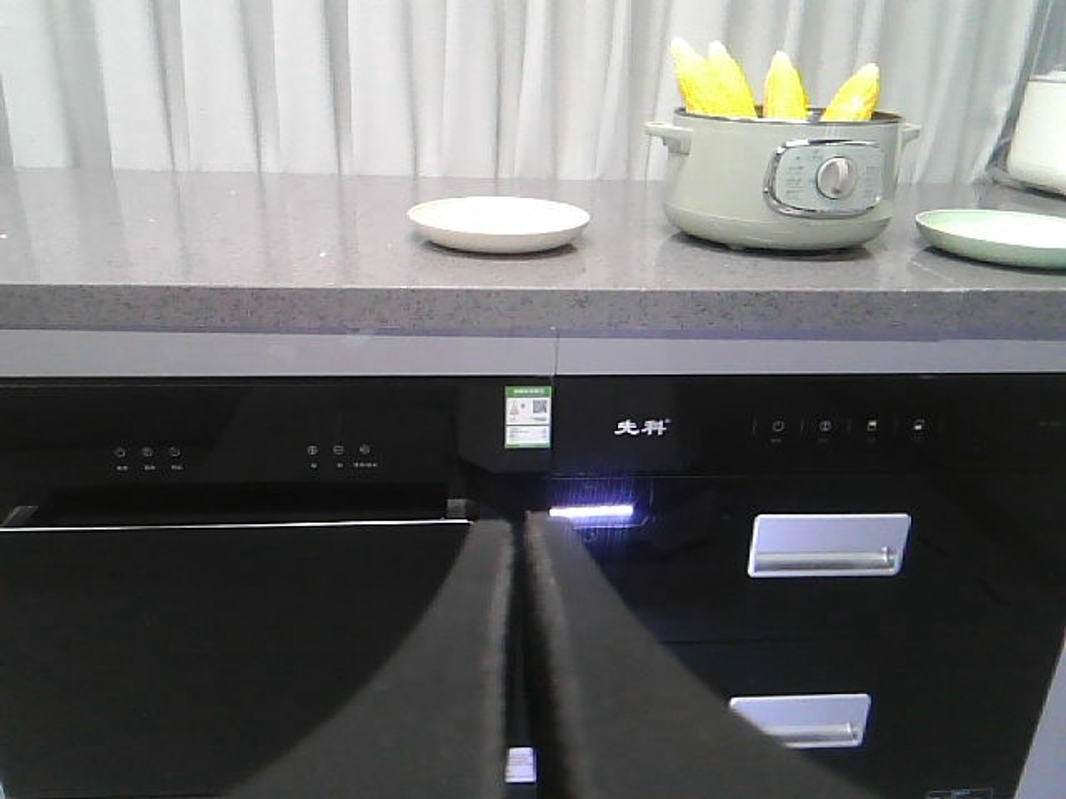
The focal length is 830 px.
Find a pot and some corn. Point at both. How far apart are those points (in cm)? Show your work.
Pot: pixel (778, 183), depth ≈ 80.4 cm
Corn: pixel (853, 104), depth ≈ 90.0 cm
Gap in the image plane ≈ 15.3 cm
Depth gap = 90.0 − 80.4 = 9.6 cm
Straight-line distance = √(gap in the image plane² + depth gap²) = √(15.3² + 9.6²) = 18.1 cm
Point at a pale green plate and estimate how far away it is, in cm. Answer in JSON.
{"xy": [950, 233], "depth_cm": 84.7}
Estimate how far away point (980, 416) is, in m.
0.82
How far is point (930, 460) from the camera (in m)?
0.83
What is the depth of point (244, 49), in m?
1.24
